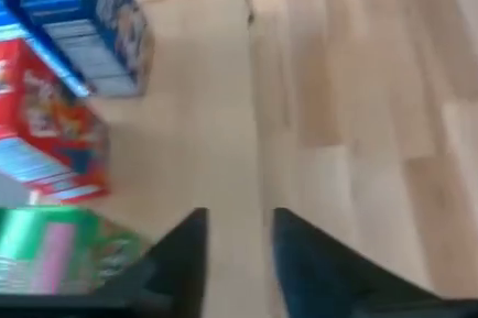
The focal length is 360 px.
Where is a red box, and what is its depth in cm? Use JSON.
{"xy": [28, 131], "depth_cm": 21.1}
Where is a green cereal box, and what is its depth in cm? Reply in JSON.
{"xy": [62, 249], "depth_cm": 15.8}
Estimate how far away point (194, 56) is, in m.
0.341
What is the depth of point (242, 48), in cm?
33.3
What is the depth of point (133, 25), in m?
0.311
